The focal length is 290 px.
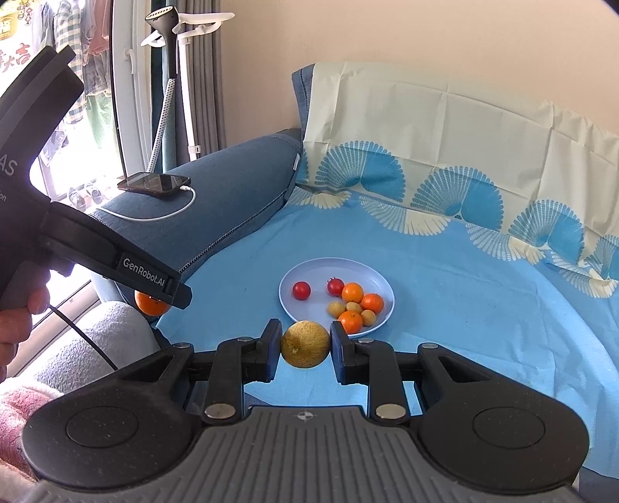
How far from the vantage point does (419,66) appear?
0.687 metres

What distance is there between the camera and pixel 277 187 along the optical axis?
2.473 ft

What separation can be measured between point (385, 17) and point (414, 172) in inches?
20.80

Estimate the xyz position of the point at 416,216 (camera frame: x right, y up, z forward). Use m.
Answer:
(0.295, 0.116, 0.734)

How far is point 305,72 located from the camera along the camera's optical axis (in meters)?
0.756

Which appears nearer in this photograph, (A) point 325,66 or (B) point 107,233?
(B) point 107,233

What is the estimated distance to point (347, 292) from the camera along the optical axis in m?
0.475

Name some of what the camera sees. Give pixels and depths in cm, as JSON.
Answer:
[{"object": "pale blue plate", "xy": [305, 272], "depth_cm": 53.7}, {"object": "garment steamer stand", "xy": [171, 55], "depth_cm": 67.5}, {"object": "round tan fruit", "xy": [305, 344], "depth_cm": 12.5}]

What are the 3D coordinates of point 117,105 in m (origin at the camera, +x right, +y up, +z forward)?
(-0.770, 0.626, 0.871)

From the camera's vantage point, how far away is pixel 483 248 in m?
0.635

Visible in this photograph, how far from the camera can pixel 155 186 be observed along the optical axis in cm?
47.4

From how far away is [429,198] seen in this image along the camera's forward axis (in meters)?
0.731

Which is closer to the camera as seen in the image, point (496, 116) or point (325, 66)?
point (496, 116)

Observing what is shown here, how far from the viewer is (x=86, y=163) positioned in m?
1.714

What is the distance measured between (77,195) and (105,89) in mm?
884

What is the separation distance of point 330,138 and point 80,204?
7.175 ft

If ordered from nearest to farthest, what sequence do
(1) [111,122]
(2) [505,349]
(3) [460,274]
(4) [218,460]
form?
(4) [218,460] < (2) [505,349] < (3) [460,274] < (1) [111,122]

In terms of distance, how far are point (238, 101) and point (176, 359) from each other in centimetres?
120.6
